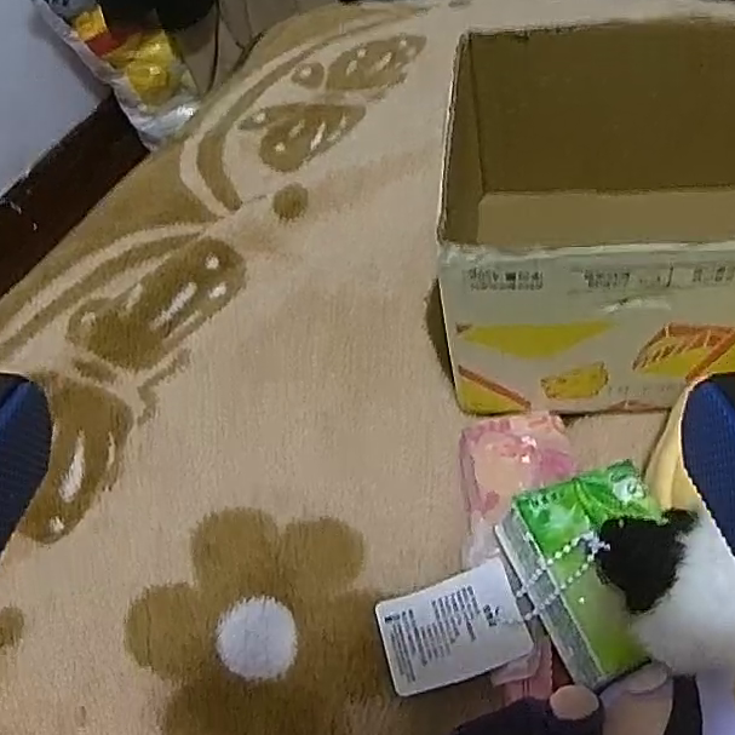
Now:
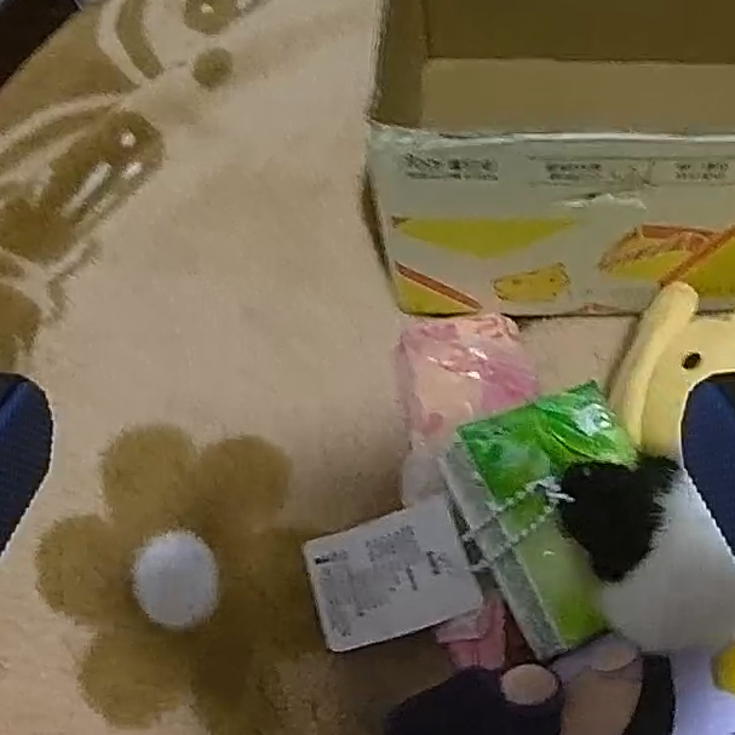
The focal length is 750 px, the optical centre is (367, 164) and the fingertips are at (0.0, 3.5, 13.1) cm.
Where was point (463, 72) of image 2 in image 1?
[516, 203]
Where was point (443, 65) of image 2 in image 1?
[499, 199]
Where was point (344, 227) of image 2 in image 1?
[411, 342]
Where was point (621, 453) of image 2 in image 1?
[652, 514]
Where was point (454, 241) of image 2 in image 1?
[508, 345]
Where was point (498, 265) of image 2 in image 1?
[546, 366]
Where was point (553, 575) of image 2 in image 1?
[594, 614]
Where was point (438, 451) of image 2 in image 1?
[495, 521]
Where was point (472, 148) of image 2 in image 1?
[524, 262]
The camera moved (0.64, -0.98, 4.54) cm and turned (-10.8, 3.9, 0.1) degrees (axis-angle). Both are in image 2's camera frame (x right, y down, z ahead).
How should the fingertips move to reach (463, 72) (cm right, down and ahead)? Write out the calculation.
Same point in image 1: (516, 203)
Lens distortion: too large to triangulate
Depth by eye ≈ 36.0 cm
Right of the camera = (x - centre x) · depth / focal length = (463 - 367) · 36.0 / 750 = 4.6 cm
Down from the camera = (y - centre y) · depth / focal length = (72 - 164) · 36.0 / 750 = -4.4 cm
Offset = (right, down, depth) - fingertips = (4.6, -4.4, 36.0) - (0.0, 3.5, 13.1) = (4.6, -7.9, 22.9) cm
Would closing now pinch that exact spot? no
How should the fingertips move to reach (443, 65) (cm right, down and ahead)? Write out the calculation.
Same point in image 1: (499, 199)
Lens distortion: small
Corrected for the turn = (499, 199) rotated by (10.8, -3.9, -0.1) degrees = (448, 57)
Parallax in y = 57 - 65 = -8 px, too small to triangulate
Depth by eye ≈ 36.4 cm
Right of the camera = (x - centre x) · depth / focal length = (443 - 367) · 36.4 / 750 = 3.7 cm
Down from the camera = (y - centre y) · depth / focal length = (65 - 164) · 36.4 / 750 = -4.8 cm
Offset = (right, down, depth) - fingertips = (3.7, -4.8, 36.4) - (0.0, 3.5, 13.1) = (3.7, -8.3, 23.3) cm
Would closing now pinch that exact spot? no
